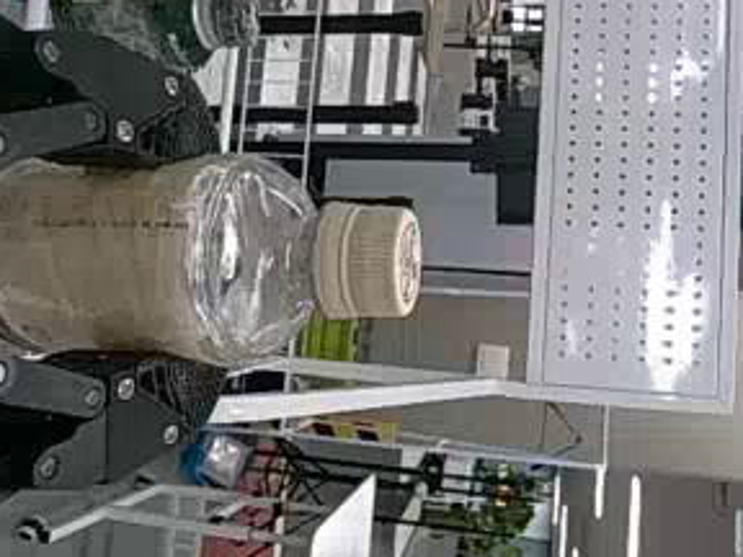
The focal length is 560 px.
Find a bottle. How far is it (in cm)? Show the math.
Pixel: (171, 19)
Endpoints: (55, 20), (256, 20)
Size in the image = 256 - 55 = 201 px
Real size ≈ 14.6 cm
Depth = focal length * real size / size in the image = 560 * 14.6 / 201 = 40.7 cm
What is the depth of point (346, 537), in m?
1.551
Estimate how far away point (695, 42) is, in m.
0.550
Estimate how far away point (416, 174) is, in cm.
234.9
